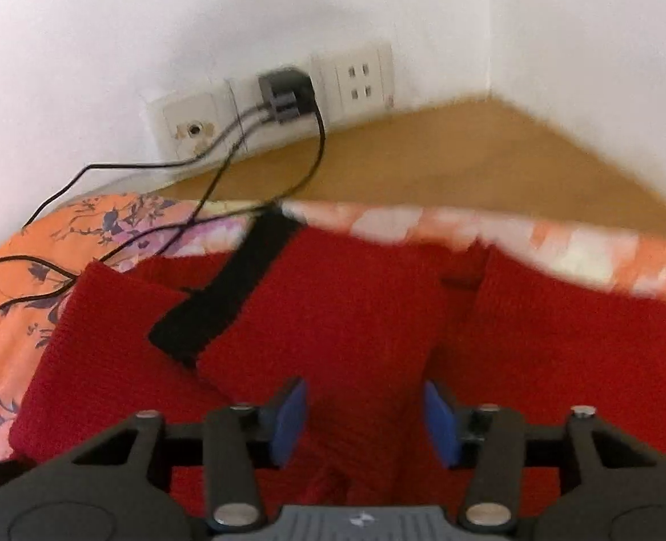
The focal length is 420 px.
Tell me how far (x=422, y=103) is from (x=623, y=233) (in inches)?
11.78

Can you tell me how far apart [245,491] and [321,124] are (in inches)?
16.86

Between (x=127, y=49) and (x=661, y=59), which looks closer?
(x=661, y=59)

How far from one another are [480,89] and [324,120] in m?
0.223

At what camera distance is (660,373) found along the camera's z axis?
17.6 cm

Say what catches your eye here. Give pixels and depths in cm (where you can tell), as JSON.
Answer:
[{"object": "wooden ledge", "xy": [480, 159], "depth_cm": 39.7}, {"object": "red knit cardigan", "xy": [565, 364], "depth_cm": 20.0}, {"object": "charger", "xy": [285, 93], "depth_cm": 36.0}, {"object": "black cuff", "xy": [228, 296]}]

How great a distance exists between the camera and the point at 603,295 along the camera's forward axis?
23.0 centimetres

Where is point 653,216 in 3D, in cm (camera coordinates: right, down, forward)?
(28.6, -5.3, 30.4)

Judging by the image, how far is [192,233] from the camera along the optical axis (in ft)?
1.119

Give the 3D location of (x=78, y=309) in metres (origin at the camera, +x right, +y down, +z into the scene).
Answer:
(-0.174, 0.024, 0.253)

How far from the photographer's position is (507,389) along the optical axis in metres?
0.194

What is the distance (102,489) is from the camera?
5.7cm

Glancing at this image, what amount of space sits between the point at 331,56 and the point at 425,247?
265mm

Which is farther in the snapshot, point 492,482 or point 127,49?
point 127,49

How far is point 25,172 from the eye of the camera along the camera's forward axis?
0.364m

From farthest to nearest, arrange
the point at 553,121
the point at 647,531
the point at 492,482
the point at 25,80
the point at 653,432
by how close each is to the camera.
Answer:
the point at 553,121
the point at 25,80
the point at 653,432
the point at 492,482
the point at 647,531

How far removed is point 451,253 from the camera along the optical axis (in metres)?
0.276

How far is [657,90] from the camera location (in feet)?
0.920
